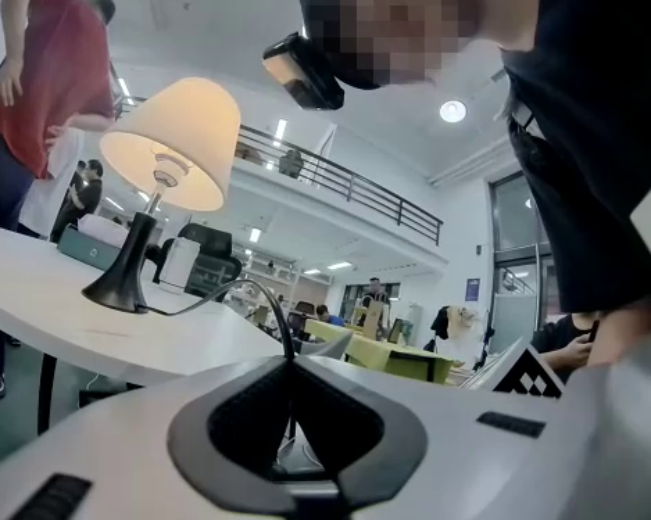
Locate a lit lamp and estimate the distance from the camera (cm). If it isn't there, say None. <172, 144>, 17 cm
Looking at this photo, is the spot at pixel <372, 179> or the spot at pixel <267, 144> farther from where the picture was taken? spot at pixel <372, 179>
